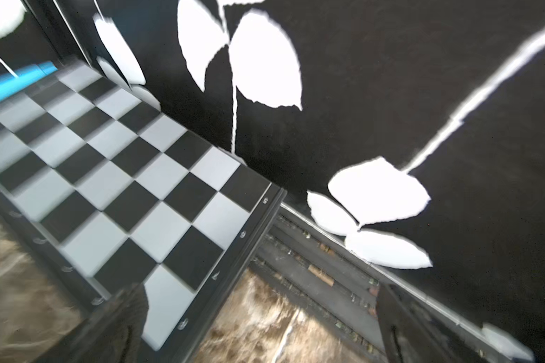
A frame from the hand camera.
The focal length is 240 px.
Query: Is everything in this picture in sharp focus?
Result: No, the image is somewhat soft, and the dark shapes at the bottom edge are especially blurry.
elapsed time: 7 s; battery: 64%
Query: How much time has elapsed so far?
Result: 7 seconds
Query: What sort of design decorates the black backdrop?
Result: It has white leaves on thin white stems.
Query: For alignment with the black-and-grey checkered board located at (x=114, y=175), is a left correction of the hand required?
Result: Yes.
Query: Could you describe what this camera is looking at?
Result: A checkered board with dark and light squares sits on a brown, mottled surface, pushed up near a black backdrop decorated with white leaves and stems. Something bright blue shows at the left edge, and a dark slotted strip runs along the base of the backdrop. Dark, blurry parts at the bottom look like the gripper's fingers.
